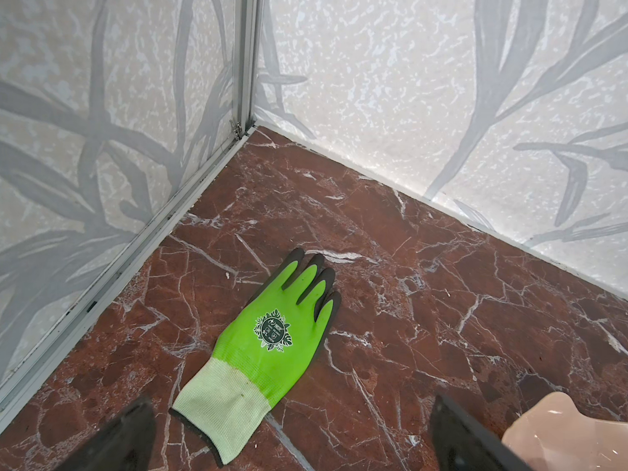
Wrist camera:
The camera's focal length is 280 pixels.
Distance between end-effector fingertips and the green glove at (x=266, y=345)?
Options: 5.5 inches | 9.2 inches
9.2 inches
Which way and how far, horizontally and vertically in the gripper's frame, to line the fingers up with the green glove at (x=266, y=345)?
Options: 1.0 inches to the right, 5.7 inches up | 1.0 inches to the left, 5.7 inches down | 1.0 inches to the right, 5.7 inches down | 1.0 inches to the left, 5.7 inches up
1.0 inches to the left, 5.7 inches down
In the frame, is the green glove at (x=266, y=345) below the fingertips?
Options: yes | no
no
